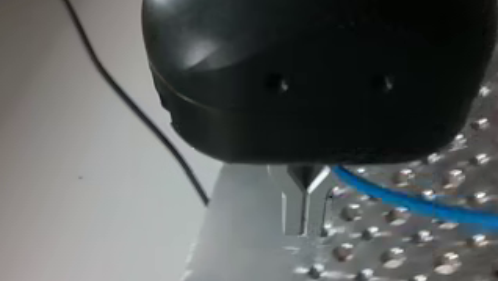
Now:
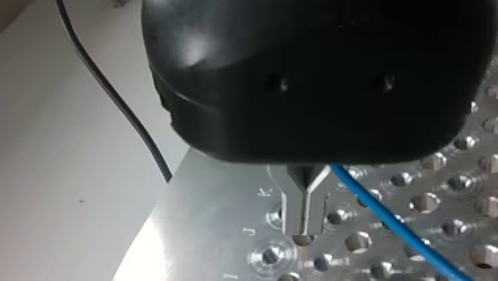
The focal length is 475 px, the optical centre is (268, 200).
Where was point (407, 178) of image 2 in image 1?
[430, 194]
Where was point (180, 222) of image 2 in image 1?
[227, 241]
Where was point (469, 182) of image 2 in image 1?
[485, 198]
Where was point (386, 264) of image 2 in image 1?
[418, 277]
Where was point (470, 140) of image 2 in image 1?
[484, 156]
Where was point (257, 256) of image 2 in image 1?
[303, 272]
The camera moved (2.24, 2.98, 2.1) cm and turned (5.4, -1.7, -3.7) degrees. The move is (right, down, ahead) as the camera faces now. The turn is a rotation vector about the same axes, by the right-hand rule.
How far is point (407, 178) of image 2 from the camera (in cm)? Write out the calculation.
In image 1: (430, 194)
Lens distortion: small
With the camera's turn undone = (430, 194) rotated by (-5.4, 1.7, 3.7) degrees = (445, 250)
Parallax in y = 250 − 178 = 72 px
Pixels from centre = 250 − 200 = 50 px
Depth = (focal length × move down − pixels from centre × move ahead) / parallax = (475 × 2.98 − 50 × 2.1) / 72 = (1415.5 − 105) / 72 = 1310.5 / 72 = 18.2 cm
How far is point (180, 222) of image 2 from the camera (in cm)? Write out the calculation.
In image 1: (227, 241)
Lens distortion: small
With the camera's turn undone = (227, 241) rotated by (-5.4, 1.7, 3.7) degrees = (237, 284)
Parallax in y = 284 − 222 = 62 px
Pixels from centre = 284 − 200 = 84 px
Depth = (focal length × move down − pixels from centre × move ahead) / parallax = (475 × 2.98 − 84 × 2.1) / 62 = (1415.5 − 176.4) / 62 = 1239.1 / 62 = 20.0 cm
